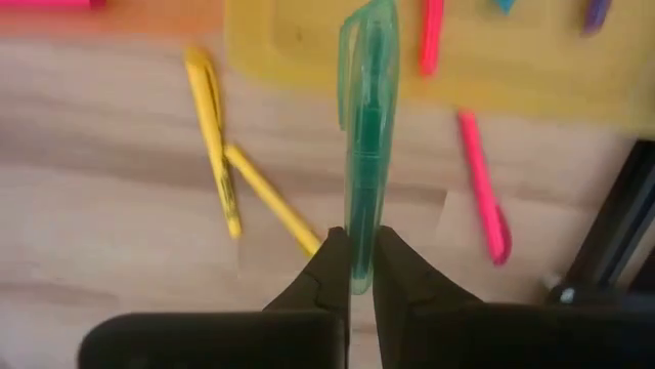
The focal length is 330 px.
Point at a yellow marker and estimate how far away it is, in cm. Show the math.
Position in the image: (203, 82)
Edge pixels: (195, 48), (239, 235)
Size in pixels = sqrt((239 - 195)**2 + (235 - 48)**2) = 192 px
Physical size ~ 13.4 cm
Distance = focal length * physical size / size in pixels = 330 * 13.4 / 192 = 23.0 cm
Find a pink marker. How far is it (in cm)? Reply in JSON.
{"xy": [494, 223], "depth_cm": 24.5}
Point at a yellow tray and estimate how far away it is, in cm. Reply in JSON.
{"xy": [522, 67], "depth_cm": 20.9}
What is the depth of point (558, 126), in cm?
22.4
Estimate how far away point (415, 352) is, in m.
0.061
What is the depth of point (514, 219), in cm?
25.1
